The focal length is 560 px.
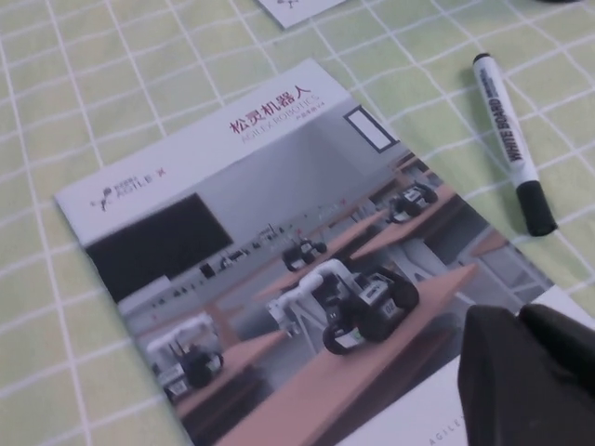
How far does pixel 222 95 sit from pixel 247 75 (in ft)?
0.086

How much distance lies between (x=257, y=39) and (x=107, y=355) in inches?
10.62

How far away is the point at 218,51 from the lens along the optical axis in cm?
44.6

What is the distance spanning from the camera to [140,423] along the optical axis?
0.295 m

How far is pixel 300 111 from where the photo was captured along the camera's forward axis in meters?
0.403

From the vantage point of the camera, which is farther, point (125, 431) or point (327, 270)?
point (327, 270)

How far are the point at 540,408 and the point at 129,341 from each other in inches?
10.96

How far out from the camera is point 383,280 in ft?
1.072

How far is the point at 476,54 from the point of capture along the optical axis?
416mm

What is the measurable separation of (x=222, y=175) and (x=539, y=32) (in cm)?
25.9

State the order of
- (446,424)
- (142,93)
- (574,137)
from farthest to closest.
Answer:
(142,93)
(574,137)
(446,424)

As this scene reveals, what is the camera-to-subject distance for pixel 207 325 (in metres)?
0.320

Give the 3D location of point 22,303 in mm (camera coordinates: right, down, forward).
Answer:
(-160, 43, 339)

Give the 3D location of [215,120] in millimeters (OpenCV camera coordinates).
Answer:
(-55, -80, 407)

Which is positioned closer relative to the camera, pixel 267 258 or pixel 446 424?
pixel 446 424

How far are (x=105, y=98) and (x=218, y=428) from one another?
26.6 cm

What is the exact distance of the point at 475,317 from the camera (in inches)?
4.28

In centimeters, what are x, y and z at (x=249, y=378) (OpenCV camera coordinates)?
(-2.2, 7.9, 30.2)

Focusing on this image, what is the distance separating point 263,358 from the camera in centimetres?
30.7

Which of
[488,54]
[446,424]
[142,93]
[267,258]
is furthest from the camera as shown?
[142,93]

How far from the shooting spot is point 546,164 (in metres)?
0.360

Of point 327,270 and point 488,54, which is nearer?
point 327,270

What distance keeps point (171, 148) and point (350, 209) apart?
0.444 ft
